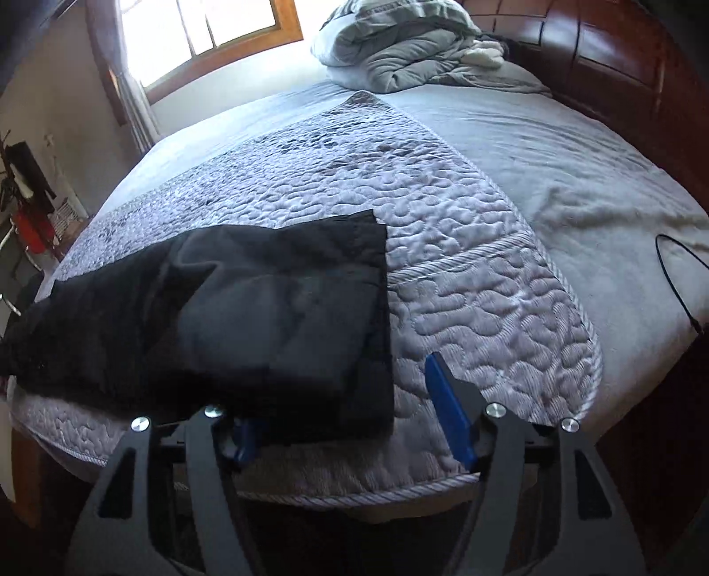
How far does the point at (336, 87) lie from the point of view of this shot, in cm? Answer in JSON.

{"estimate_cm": 93.2}

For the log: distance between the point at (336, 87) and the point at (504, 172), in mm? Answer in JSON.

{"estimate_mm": 1008}

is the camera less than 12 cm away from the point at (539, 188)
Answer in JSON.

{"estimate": false}

